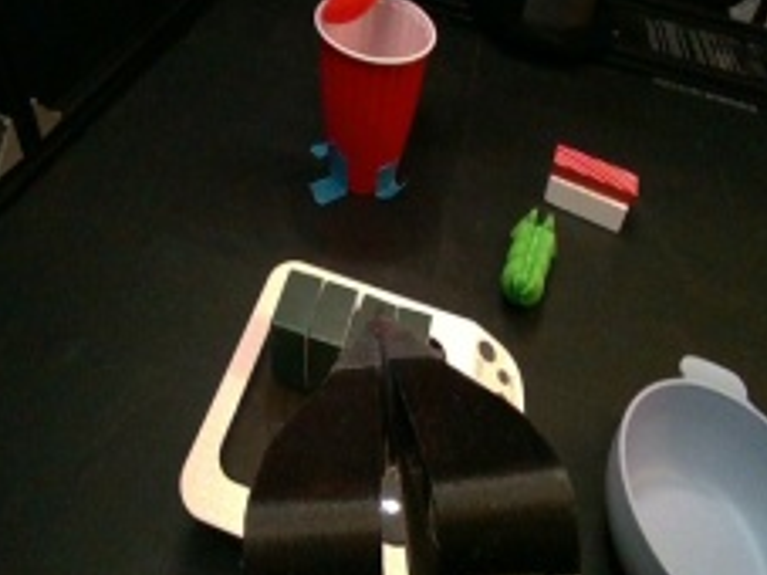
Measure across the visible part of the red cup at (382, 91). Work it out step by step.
True size ≈ 8.2 cm
Edge pixels: (321, 97), (419, 89)
Apparent size = sqrt((419 - 321)^2 + (97 - 89)^2) = 98 px
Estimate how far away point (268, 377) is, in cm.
31.7
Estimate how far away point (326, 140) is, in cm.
51.5
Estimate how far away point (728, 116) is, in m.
0.619
